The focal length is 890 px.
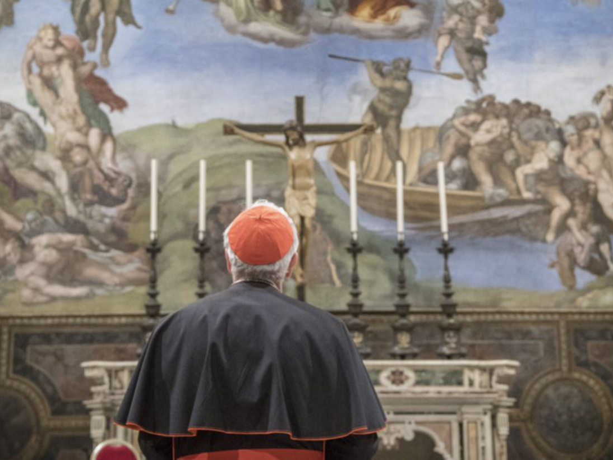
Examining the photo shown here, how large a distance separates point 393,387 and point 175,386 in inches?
137

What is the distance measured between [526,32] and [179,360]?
7.82m

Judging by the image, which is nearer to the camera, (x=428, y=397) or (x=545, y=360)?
(x=428, y=397)

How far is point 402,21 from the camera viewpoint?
9868 millimetres

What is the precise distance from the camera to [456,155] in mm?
9578

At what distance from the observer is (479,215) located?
372 inches

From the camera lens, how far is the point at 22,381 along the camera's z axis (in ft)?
30.0

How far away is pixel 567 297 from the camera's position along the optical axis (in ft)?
30.2

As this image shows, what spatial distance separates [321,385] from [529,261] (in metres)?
6.67

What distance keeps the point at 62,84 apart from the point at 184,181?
5.66 ft

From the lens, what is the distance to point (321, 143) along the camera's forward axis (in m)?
8.05

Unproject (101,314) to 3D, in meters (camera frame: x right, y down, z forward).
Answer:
(-2.10, 0.86, 9.20)

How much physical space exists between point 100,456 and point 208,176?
6.22 meters

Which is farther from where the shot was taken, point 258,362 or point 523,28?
point 523,28

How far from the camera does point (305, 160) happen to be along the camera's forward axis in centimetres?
793

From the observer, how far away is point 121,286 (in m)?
9.32

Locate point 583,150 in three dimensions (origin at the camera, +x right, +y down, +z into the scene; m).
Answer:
(2.97, -0.86, 9.56)

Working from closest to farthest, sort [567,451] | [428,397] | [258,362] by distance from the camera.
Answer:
1. [258,362]
2. [428,397]
3. [567,451]

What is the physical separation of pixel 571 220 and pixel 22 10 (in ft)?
21.0

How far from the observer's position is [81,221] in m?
9.51

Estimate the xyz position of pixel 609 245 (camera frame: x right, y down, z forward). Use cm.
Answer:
(318, 17, 933)

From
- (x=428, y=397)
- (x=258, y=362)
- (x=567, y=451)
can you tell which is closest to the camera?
(x=258, y=362)

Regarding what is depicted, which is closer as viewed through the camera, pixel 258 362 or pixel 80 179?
pixel 258 362
